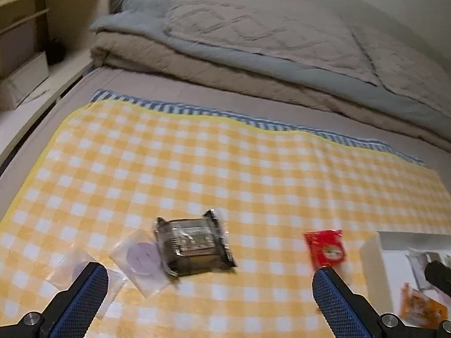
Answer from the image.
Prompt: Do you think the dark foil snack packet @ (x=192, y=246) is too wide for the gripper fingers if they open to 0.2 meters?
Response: no

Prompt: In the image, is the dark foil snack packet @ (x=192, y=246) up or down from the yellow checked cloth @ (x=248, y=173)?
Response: down

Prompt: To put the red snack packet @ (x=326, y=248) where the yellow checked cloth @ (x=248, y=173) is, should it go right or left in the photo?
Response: left

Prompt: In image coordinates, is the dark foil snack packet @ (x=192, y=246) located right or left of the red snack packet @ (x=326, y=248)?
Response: left

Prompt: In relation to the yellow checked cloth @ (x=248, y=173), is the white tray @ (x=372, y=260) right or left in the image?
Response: right

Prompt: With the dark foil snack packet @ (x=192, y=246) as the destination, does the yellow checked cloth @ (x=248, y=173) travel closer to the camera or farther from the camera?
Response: closer

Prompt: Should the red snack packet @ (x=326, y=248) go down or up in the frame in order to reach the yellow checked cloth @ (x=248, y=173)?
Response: up

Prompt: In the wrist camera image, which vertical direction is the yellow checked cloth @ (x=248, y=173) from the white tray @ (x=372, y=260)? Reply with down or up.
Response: up

